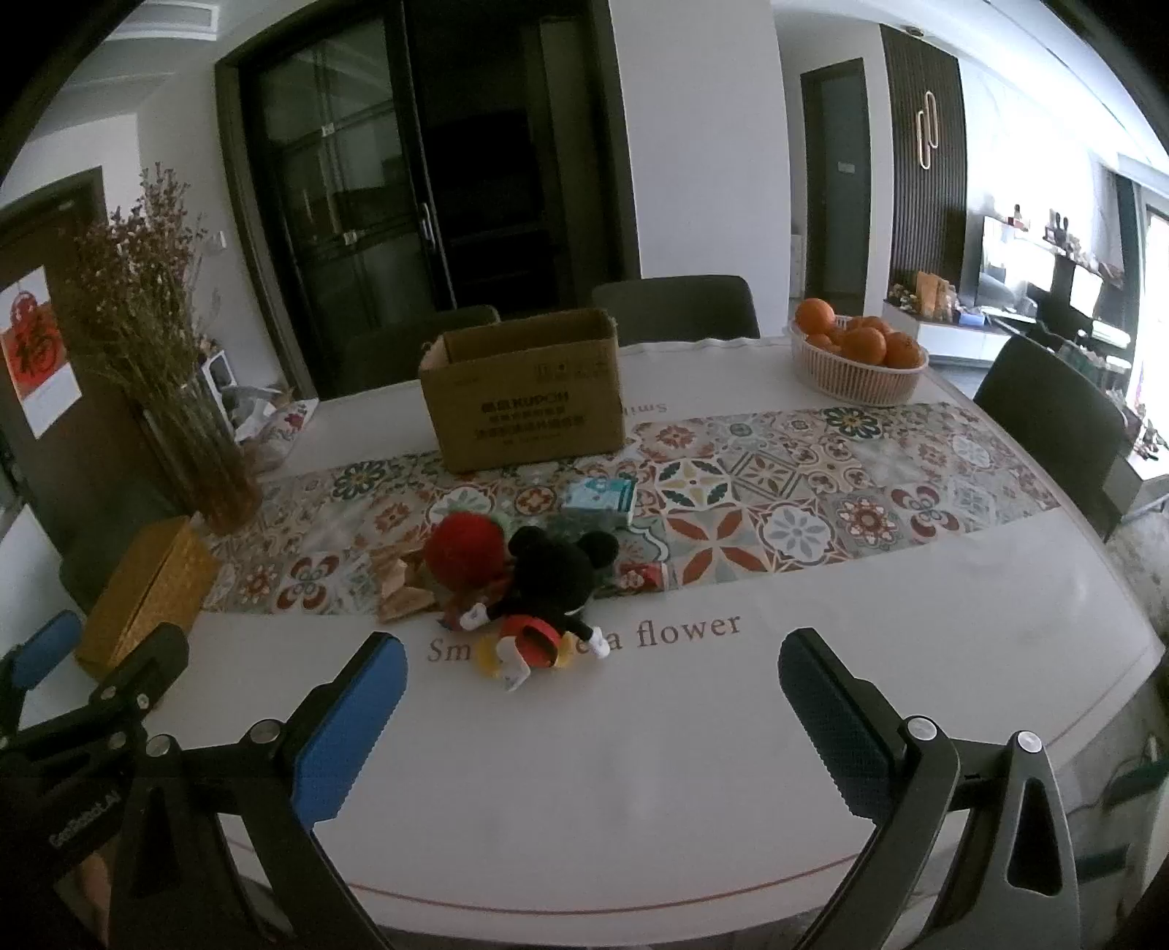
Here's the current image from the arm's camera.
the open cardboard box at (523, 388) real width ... 23 cm
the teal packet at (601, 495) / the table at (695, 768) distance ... 28 cm
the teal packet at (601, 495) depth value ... 47 cm
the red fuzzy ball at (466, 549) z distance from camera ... 39 cm
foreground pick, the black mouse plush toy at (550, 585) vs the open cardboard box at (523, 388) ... the black mouse plush toy
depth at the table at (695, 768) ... 28 cm
